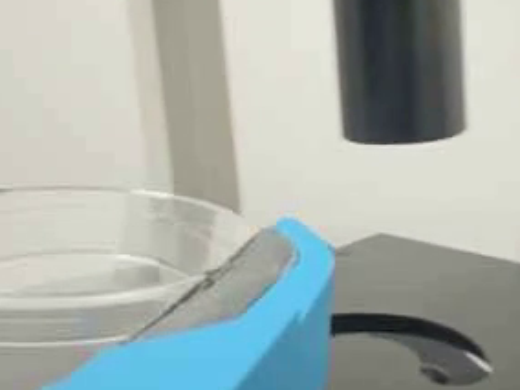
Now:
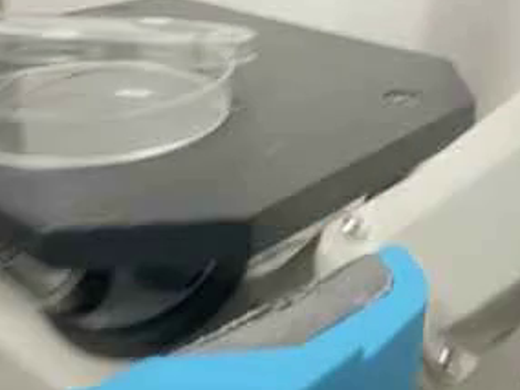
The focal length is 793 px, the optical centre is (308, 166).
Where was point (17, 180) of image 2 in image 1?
out of view
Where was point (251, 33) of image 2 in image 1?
[474, 274]
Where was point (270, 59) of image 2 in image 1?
[501, 304]
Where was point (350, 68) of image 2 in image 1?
out of view
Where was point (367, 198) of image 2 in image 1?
out of view
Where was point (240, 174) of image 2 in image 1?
out of view
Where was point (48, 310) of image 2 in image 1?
out of view
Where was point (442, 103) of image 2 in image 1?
out of view
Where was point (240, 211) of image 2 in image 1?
out of view
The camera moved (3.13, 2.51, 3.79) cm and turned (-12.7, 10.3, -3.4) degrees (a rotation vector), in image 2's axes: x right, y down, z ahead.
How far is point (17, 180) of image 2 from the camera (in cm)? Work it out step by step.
Match in image 1: out of view, so can't triangulate
Estimated depth: about 19.8 cm
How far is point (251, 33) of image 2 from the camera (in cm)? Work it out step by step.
Match in image 1: (474, 274)
Lens distortion: small
With the camera's turn undone = (474, 274) rotated by (12.7, -10.3, 3.4) degrees = (327, 102)
Parallax in x = 327 - 251 = 76 px
Pixels from centre = 327 - 308 = 19 px
Depth = (focal length * move right - pixels from centre * move ahead) / parallax = (793 * 3.13 - 19 * 3.79) / 76 = (2482.09 - 72.01) / 76 = 2410.08 / 76 = 31.7 cm
